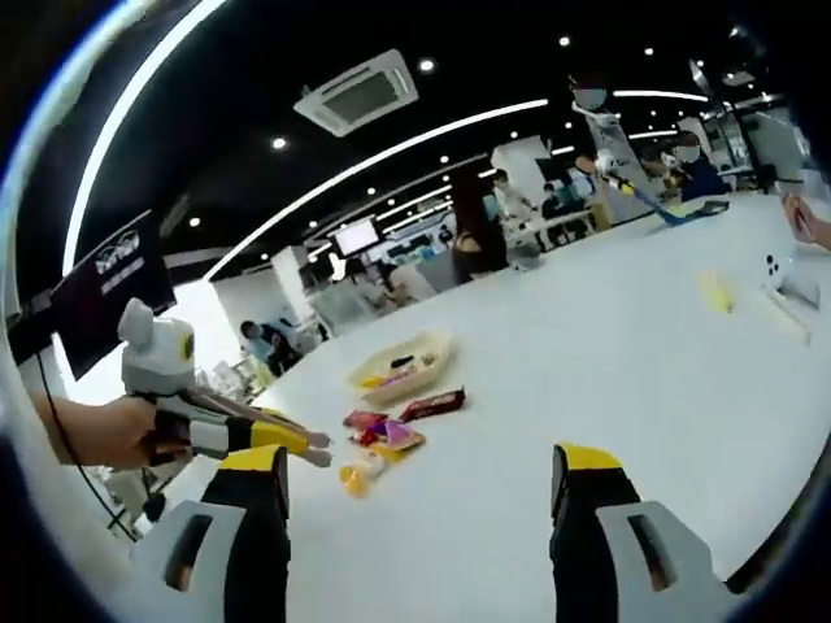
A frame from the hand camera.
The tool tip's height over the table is one hundred three millimetres.
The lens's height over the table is one hundred eighty-four millimetres.
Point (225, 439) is one hundred thirty-one millimetres above the table.
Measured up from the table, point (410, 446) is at zero millimetres.
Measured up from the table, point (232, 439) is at one hundred twenty-eight millimetres.
